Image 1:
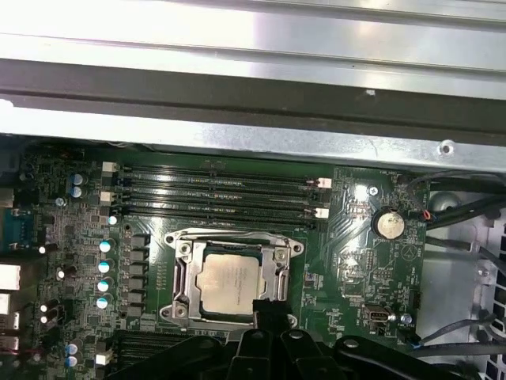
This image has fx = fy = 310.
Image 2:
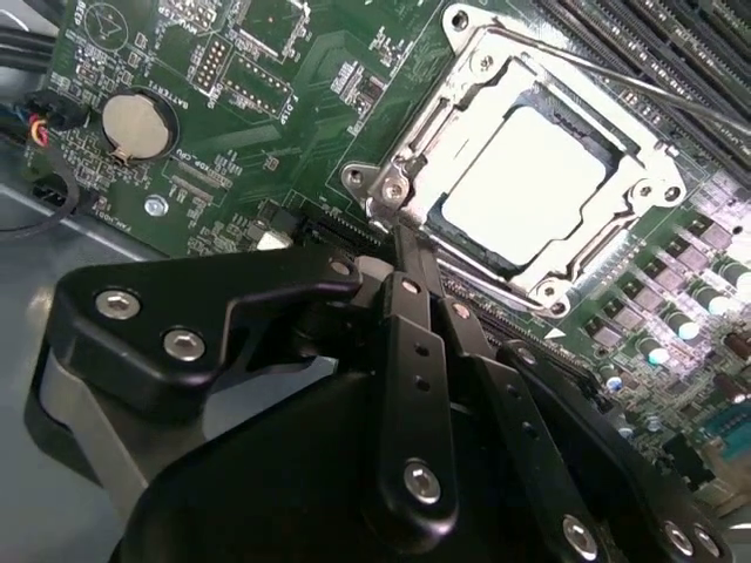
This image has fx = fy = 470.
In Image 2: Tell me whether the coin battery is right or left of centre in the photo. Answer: Left
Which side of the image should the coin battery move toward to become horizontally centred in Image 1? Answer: Left
